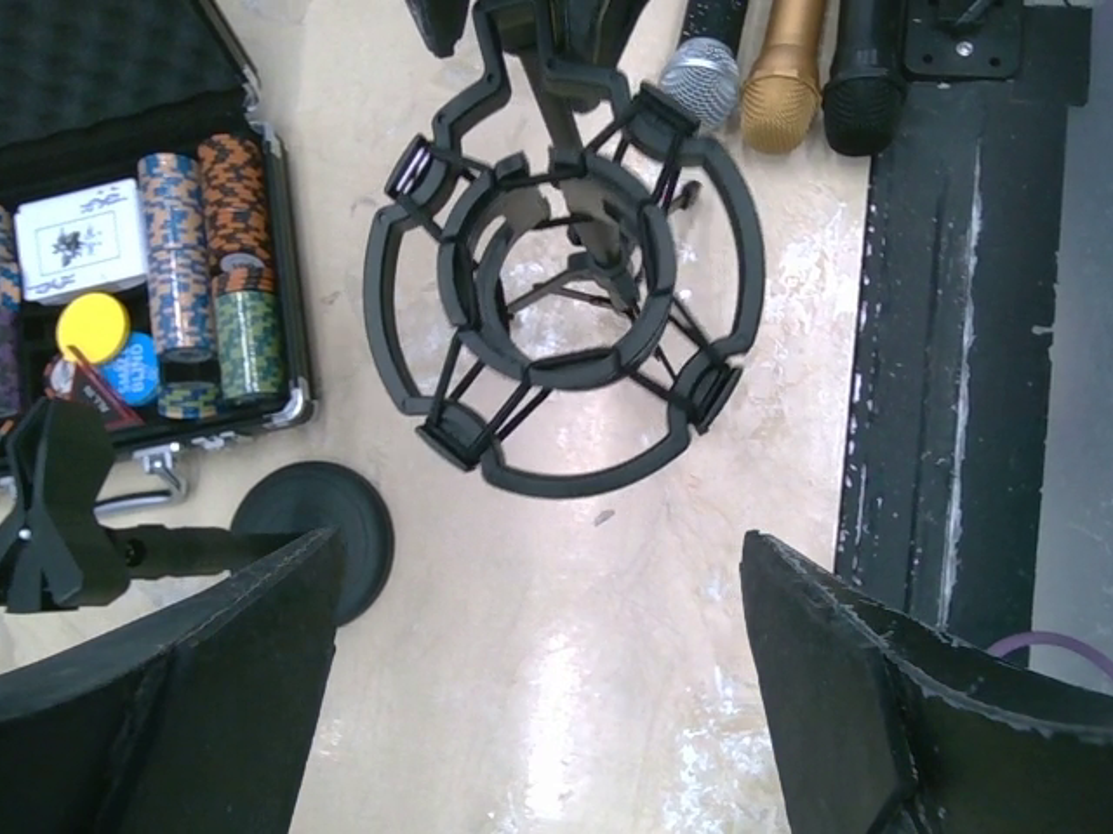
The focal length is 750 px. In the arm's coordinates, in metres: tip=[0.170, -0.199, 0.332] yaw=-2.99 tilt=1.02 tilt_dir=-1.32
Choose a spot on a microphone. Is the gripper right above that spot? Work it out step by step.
Microphone: pixel (701, 73)
Going straight down, the gripper lands at: (646, 549)
Gap right in the picture ≈ 0.040 m
Gap up in the picture ≈ 0.282 m
Picture right, in the arm's axes = (cos(yaw), sin(yaw)) = (cos(-2.99), sin(-2.99)) = (-0.989, -0.151)
Picture up, in the arm's axes = (-sin(yaw), cos(yaw)) = (0.151, -0.989)
Move = gap right × picture right + gap up × picture up = 0.040 × (-0.989, -0.151) + 0.282 × (0.151, -0.989) = (0.003, -0.285) m
Target = tip + move = (0.170, -0.199) + (0.003, -0.285) = (0.173, -0.484) m
Distance to move = √(0.003² + (-0.285)²) = 0.285 m
Lined up (within 0.02 m)? 0.285 ≥ 0.02, so no
